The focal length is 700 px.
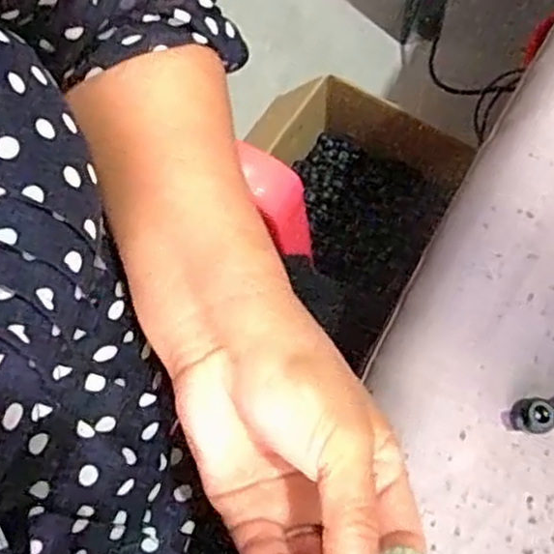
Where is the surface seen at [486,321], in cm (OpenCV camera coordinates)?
(10.2, 2.1, 33.8)

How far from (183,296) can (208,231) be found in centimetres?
2.8

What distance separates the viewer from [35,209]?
0.735ft

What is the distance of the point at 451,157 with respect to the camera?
30.87 inches

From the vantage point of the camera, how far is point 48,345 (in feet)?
0.757

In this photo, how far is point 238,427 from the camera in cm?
26.7

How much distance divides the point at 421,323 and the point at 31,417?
18.4 centimetres

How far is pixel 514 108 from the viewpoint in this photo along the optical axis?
0.383 metres

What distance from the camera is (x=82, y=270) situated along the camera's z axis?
23.7cm

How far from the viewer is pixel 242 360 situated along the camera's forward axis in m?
0.256

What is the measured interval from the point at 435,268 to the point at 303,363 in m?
0.122

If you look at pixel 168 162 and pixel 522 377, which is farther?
pixel 522 377

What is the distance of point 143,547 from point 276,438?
0.111 metres

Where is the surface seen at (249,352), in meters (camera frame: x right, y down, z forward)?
(-0.010, 0.027, 0.256)

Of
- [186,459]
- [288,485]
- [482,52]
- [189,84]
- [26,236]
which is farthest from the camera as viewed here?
[482,52]

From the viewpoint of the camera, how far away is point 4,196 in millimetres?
217

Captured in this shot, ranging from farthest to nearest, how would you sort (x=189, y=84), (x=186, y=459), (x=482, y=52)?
(x=482, y=52), (x=186, y=459), (x=189, y=84)

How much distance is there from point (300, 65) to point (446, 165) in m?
0.390

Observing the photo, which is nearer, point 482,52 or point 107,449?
point 107,449

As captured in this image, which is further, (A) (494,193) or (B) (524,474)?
(A) (494,193)

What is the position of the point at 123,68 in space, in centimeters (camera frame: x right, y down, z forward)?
(-6.8, -9.3, 30.6)

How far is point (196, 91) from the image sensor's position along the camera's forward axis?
313 millimetres

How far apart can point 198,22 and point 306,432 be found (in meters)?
0.194
